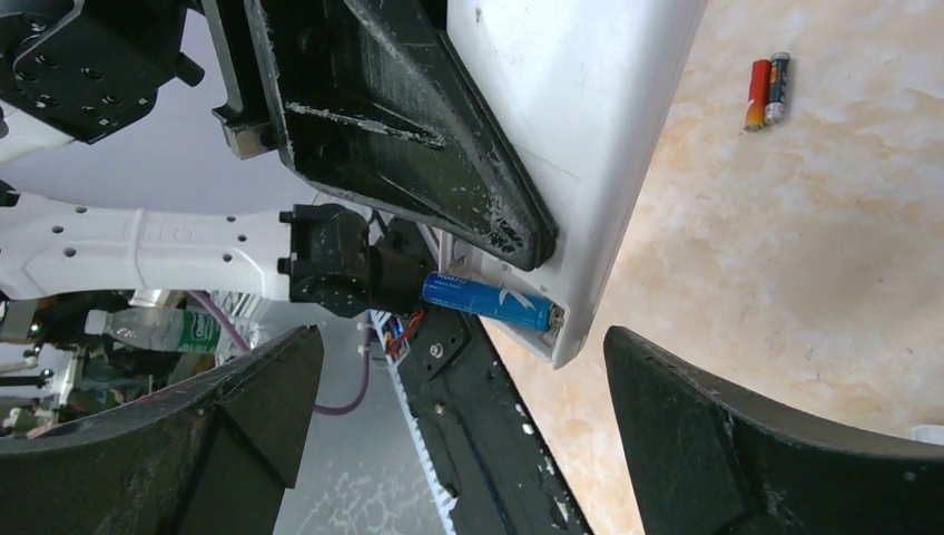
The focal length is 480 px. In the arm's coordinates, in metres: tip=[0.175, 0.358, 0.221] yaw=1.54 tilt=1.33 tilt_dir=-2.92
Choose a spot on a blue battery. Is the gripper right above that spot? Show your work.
Blue battery: at (453, 292)
Going straight down, the gripper lands at: (710, 392)
Offset right in the image ≈ 0.002 m
Offset up in the image ≈ 0.013 m
Image right, in the arm's axes = (cos(yaw), sin(yaw)) = (cos(1.54), sin(1.54)) = (0.031, 1.000)
Image up, in the arm's axes = (-sin(yaw), cos(yaw)) = (-1.000, 0.031)
Move = offset right × image right + offset up × image up = 0.002 × (0.031, 1.000) + 0.013 × (-1.000, 0.031) = (-0.013, 0.002) m
Goal = tip + move = (0.175, 0.358) + (-0.013, 0.002) = (0.162, 0.360) m
Distance to move = √((-0.013)² + 0.002²) = 0.013 m
Lined up (within 0.02 m)? 0.013 < 0.02, so yes
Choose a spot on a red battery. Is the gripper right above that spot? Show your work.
Red battery: at (761, 66)
Going straight down, the gripper lands at: (710, 392)
Offset right in the image ≈ 0.069 m
Offset up in the image ≈ 0.188 m
Image right, in the arm's axes = (cos(yaw), sin(yaw)) = (cos(1.54), sin(1.54)) = (0.031, 1.000)
Image up, in the arm's axes = (-sin(yaw), cos(yaw)) = (-1.000, 0.031)
Move = offset right × image right + offset up × image up = 0.069 × (0.031, 1.000) + 0.188 × (-1.000, 0.031) = (-0.186, 0.075) m
Goal = tip + move = (0.175, 0.358) + (-0.186, 0.075) = (-0.011, 0.433) m
Distance to move = √((-0.186)² + 0.075²) = 0.201 m
Lined up (within 0.02 m)? 0.201 ≥ 0.02, so no
